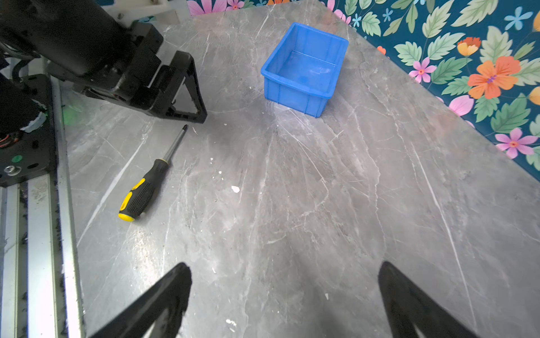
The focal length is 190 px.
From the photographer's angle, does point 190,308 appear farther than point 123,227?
No

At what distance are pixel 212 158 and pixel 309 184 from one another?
0.160m

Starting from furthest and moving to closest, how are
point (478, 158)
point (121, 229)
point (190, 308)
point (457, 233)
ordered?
1. point (478, 158)
2. point (457, 233)
3. point (121, 229)
4. point (190, 308)

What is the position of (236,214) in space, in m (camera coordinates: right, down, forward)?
(-0.059, 0.067, 0.264)

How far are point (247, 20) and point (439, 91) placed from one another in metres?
0.544

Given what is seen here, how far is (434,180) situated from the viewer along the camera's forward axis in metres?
0.335

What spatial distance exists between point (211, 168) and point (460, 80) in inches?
22.29

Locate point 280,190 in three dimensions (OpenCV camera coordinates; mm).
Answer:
(2, 39, 290)

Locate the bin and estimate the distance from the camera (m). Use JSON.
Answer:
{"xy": [304, 67], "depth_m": 0.451}

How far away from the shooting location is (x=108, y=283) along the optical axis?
0.689 feet

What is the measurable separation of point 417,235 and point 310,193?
167mm

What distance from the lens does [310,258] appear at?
0.811 feet

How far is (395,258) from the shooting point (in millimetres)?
261

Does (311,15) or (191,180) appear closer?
(191,180)

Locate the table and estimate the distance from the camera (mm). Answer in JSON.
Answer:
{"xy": [321, 205], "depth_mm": 286}

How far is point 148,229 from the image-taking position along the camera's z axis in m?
0.242

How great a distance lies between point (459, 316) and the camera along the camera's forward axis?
0.766ft

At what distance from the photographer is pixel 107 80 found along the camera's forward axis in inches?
6.16

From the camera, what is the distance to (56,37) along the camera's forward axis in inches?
5.21
